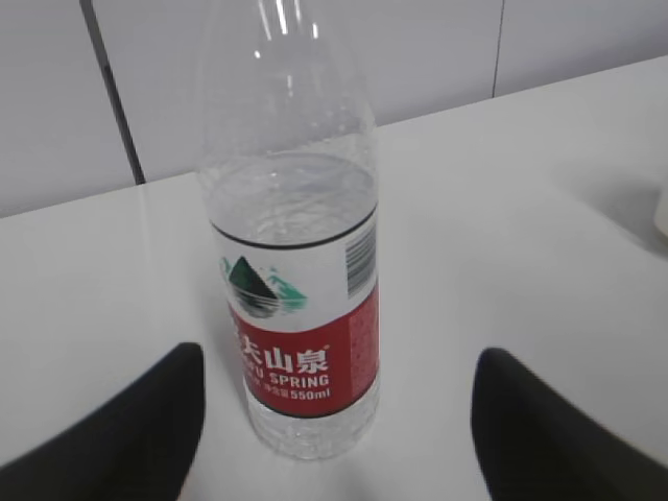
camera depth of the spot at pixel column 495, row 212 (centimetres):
37.6
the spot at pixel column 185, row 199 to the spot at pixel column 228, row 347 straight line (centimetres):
17.5
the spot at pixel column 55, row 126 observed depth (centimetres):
40.3
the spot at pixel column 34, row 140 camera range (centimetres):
40.2
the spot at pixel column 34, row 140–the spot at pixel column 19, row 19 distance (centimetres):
8.9
